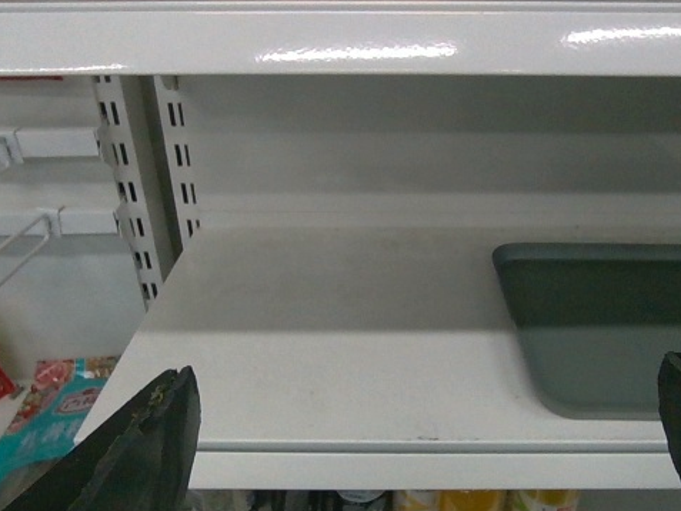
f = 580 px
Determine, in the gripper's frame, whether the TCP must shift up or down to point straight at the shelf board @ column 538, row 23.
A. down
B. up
B
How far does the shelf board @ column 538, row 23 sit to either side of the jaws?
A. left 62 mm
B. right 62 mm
B
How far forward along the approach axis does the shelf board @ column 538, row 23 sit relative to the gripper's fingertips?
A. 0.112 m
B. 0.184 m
B
